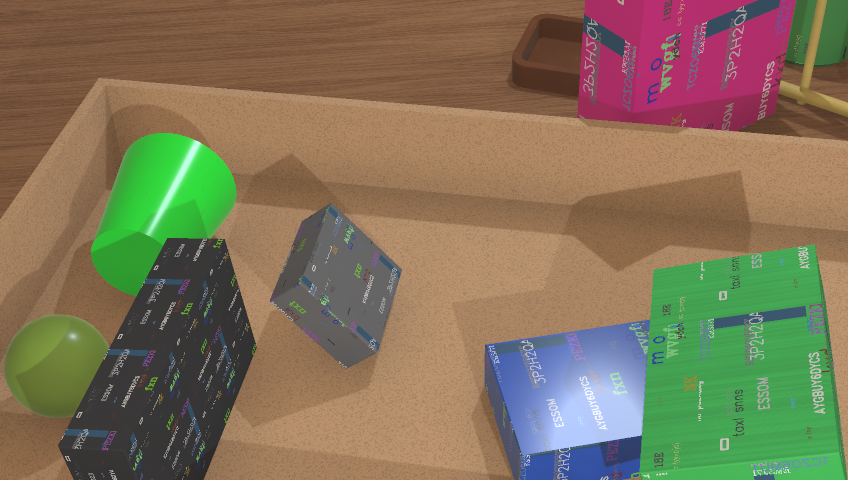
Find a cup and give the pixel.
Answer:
(159, 205)

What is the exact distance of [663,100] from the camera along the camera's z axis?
0.928 meters

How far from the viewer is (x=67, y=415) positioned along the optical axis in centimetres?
76.2

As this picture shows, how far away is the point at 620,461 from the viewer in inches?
28.43

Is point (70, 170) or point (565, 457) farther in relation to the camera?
point (70, 170)

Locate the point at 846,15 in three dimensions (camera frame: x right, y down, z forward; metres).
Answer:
(0.351, -0.186, 1.039)

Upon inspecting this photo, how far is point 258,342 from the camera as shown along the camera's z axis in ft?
2.721

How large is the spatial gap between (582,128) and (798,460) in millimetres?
352

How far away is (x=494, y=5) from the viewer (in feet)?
3.836

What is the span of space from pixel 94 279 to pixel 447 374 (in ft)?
0.872

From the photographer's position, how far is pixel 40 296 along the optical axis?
2.851 ft

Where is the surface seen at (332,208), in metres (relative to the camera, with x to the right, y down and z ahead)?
(-0.060, -0.021, 0.824)

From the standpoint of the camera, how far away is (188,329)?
71.2 centimetres

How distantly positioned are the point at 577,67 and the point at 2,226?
504 millimetres

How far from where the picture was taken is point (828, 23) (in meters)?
1.041

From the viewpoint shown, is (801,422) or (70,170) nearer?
(801,422)

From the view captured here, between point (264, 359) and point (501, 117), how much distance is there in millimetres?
243

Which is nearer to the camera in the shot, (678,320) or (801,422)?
(801,422)
